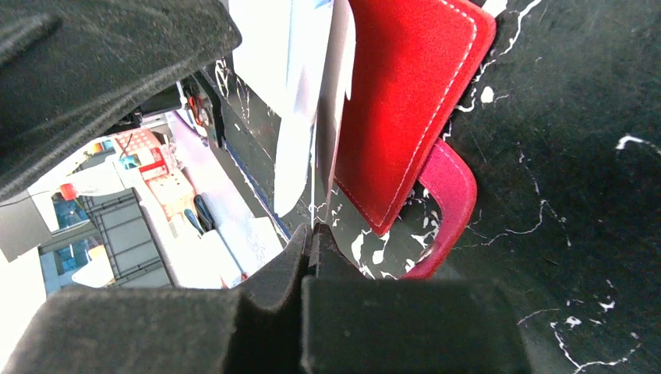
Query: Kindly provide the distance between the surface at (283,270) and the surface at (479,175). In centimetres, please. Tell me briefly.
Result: Around 7.0 cm, point to point.
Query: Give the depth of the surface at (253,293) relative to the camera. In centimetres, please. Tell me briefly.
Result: About 7.3 cm.
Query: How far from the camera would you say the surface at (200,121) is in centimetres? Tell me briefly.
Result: Its depth is about 39.5 cm.
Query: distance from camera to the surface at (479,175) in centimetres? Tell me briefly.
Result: I'd say 11.1 cm.
